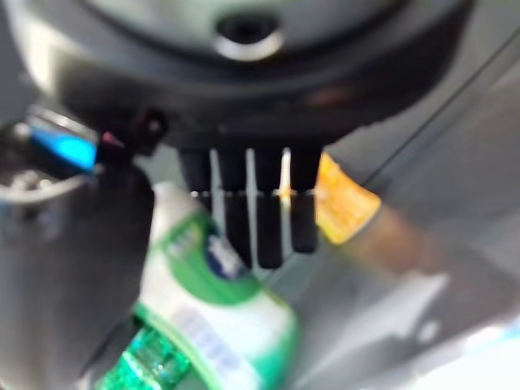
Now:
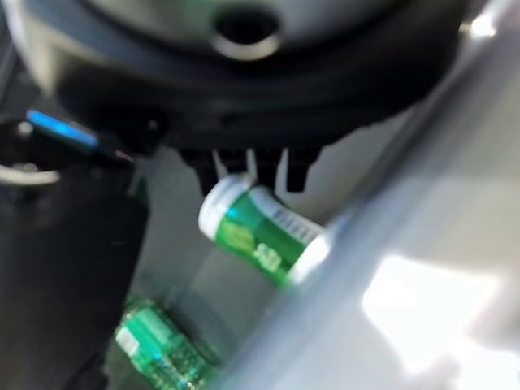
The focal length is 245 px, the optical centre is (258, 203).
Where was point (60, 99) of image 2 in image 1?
on the gripper
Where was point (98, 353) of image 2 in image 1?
on the gripper
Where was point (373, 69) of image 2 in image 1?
on the gripper
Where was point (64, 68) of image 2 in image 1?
on the gripper
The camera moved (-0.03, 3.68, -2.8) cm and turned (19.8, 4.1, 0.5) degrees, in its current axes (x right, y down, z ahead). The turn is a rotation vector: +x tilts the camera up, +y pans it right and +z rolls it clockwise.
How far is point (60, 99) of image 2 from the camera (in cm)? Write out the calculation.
In image 1: it moves with the camera, so can't triangulate
Estimated depth: about 5.3 cm
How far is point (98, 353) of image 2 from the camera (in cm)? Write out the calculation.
In image 1: it moves with the camera, so can't triangulate
Estimated depth: about 7.2 cm
